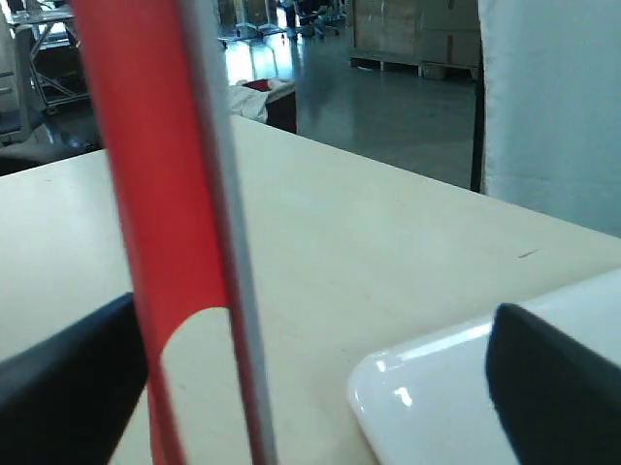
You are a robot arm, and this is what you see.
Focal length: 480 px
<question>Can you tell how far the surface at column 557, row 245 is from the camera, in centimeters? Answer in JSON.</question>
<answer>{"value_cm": 40.6}</answer>
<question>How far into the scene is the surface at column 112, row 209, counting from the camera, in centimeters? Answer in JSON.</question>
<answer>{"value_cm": 54.6}</answer>
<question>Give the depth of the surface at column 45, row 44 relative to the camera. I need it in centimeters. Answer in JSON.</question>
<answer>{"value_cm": 391.4}</answer>
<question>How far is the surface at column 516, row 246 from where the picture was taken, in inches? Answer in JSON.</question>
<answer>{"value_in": 16.1}</answer>
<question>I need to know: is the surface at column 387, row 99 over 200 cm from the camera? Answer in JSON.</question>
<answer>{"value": true}</answer>
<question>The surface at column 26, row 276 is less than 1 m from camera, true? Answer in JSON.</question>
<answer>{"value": true}</answer>
